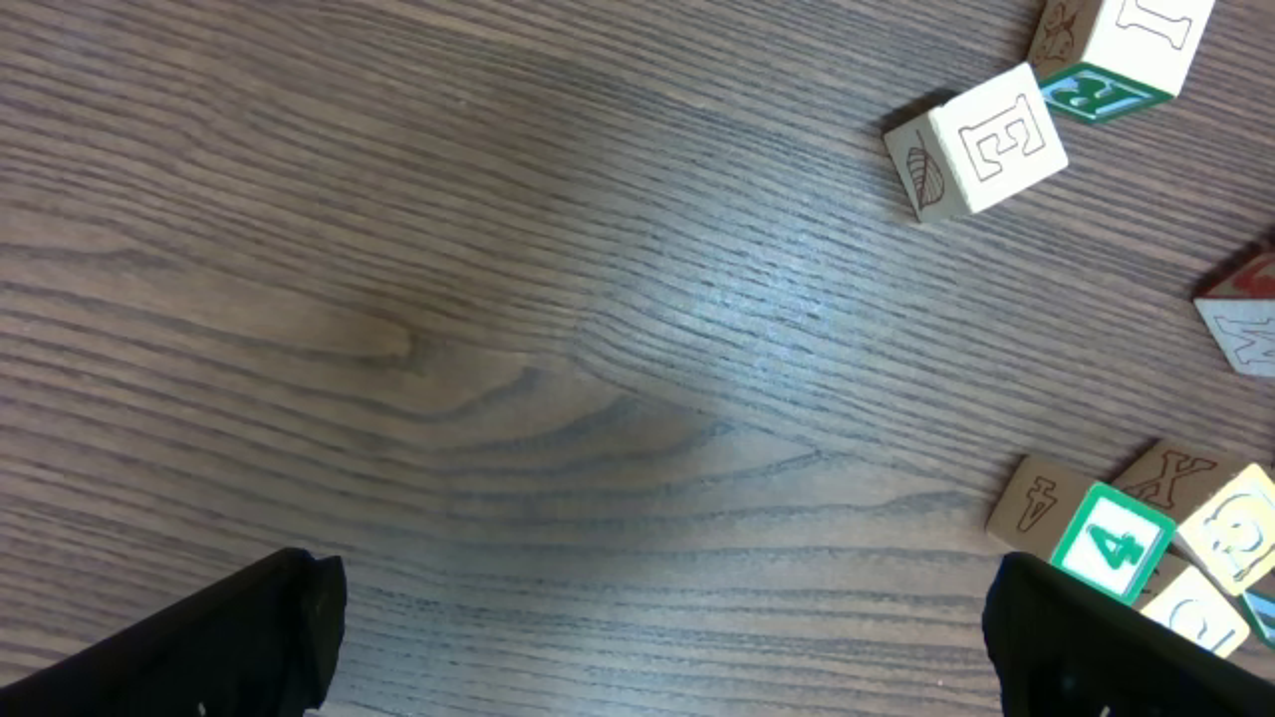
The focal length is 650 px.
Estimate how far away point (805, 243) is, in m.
0.202
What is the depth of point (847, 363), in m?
0.206
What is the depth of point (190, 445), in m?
0.194
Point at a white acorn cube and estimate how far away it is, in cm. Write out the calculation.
Pixel: (977, 150)
Opposite edges: (953, 100), (1003, 200)
Size in the image = √((1003 − 953)² + (200 − 100)²) = 112 px
Physical size ≈ 3.0 cm
Depth = focal length × physical size ÷ size in the image = 650 × 3.0 ÷ 112 = 17.4 cm
